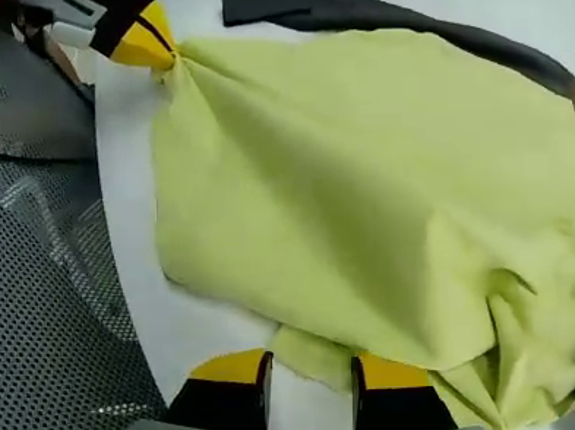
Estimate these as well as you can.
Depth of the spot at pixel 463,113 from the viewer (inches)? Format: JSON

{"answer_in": 7.2}

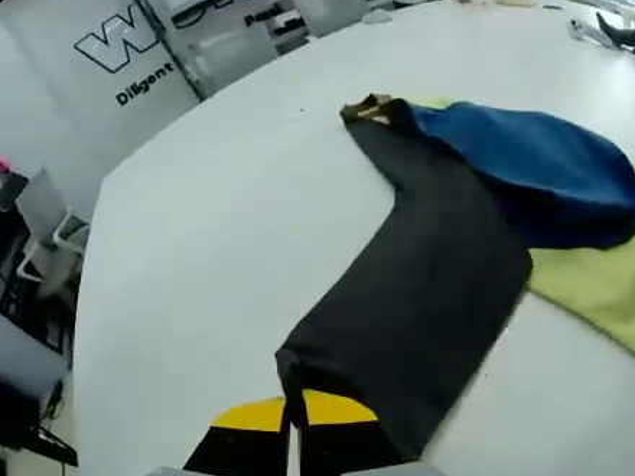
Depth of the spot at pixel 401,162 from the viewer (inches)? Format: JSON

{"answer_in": 11.1}

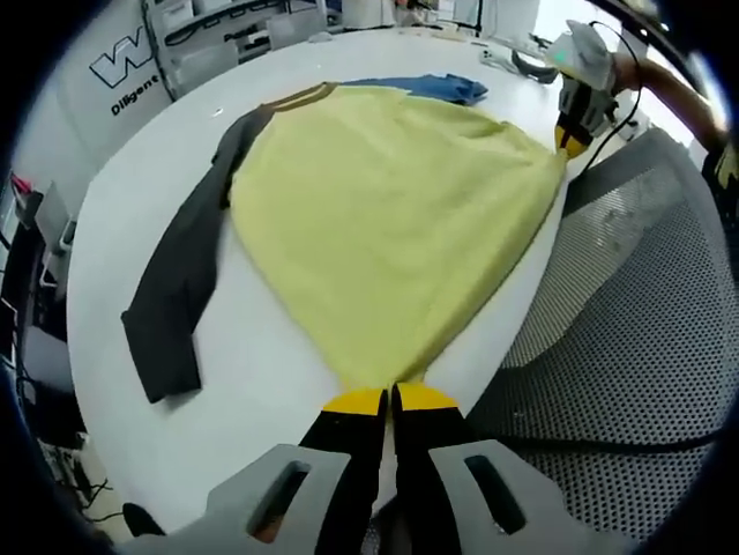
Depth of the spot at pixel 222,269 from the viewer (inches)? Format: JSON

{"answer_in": 6.7}

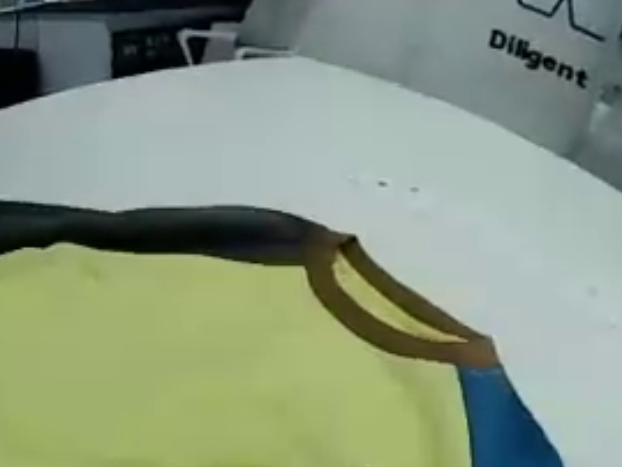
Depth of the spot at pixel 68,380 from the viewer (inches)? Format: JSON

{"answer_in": 8.1}

